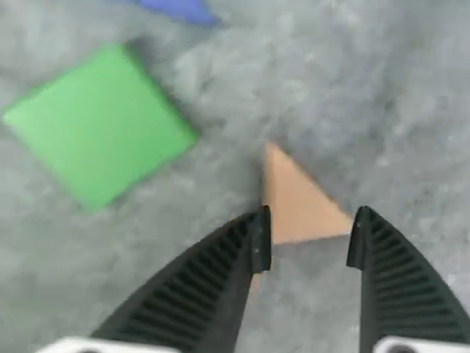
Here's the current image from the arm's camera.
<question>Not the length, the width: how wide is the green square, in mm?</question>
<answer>38</answer>
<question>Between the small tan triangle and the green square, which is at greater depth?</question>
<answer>small tan triangle</answer>
